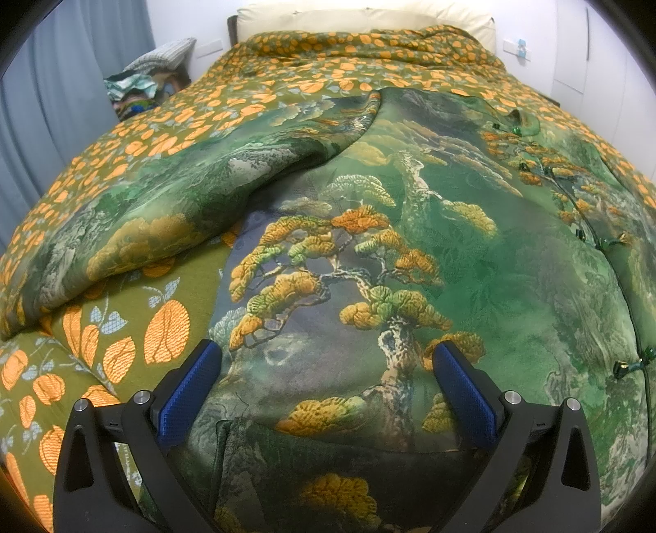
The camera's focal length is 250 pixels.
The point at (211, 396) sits 3.4 inches from the camera.
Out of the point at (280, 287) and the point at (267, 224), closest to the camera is the point at (280, 287).
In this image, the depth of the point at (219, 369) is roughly 3.8 inches.
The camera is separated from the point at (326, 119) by 7.3 inches.
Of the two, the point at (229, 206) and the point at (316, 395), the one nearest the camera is the point at (316, 395).
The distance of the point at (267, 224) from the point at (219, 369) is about 3.1 inches.
